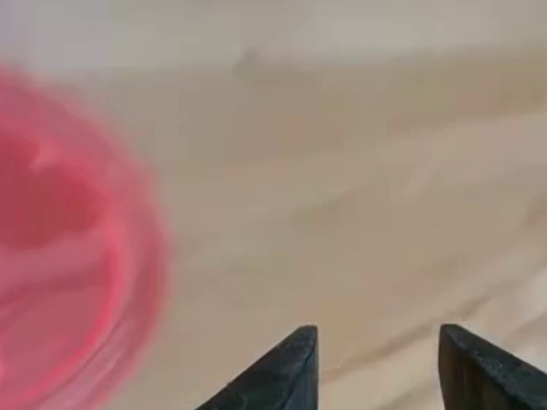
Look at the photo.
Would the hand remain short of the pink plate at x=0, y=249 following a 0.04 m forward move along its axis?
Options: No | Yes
Yes
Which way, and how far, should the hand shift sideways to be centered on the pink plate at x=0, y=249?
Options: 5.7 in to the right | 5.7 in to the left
5.7 in to the left
